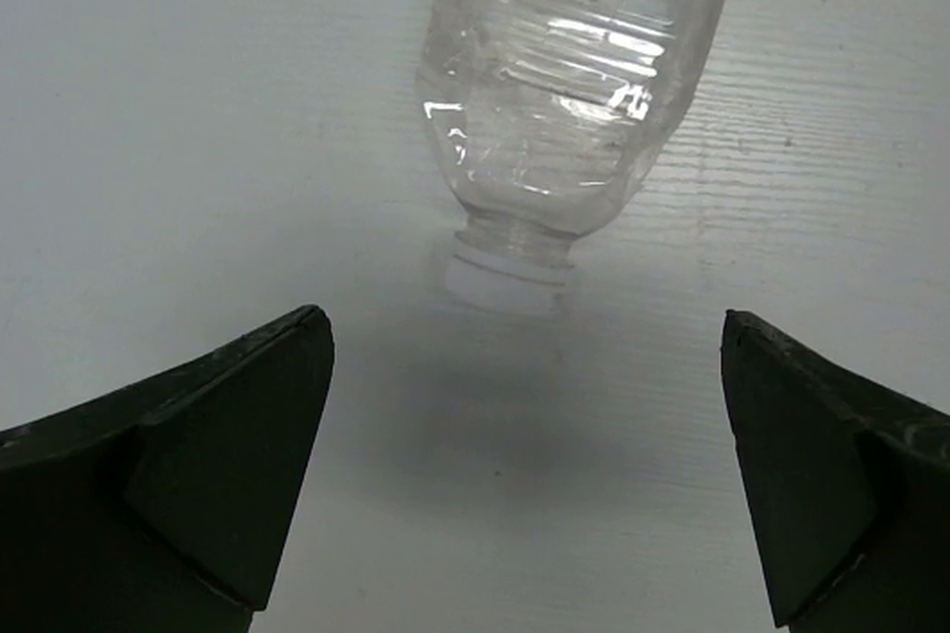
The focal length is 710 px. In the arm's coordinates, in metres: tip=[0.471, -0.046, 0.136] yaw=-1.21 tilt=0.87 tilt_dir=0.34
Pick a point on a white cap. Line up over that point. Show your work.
White cap: pixel (496, 283)
Spot straight below the gripper: (528, 297)
Error right in the picture ≈ -0.009 m
Error up in the picture ≈ 0.004 m
Picture right, in the arm's axes = (cos(yaw), sin(yaw)) = (cos(-1.21), sin(-1.21)) = (0.353, -0.936)
Picture up, in the arm's axes = (-sin(yaw), cos(yaw)) = (0.936, 0.353)
Move = error right * picture right + error up * picture up = -0.009 * (0.353, -0.936) + 0.004 * (0.936, 0.353) = (0.001, 0.010) m
New position = tip + move = (0.471, -0.046) + (0.001, 0.010) = (0.472, -0.036) m
Length of the move = sqrt(0.001^2 + 0.010^2) = 0.010 m
Lined up before the move (within 0.02 m)? 0.010 < 0.02, so yes
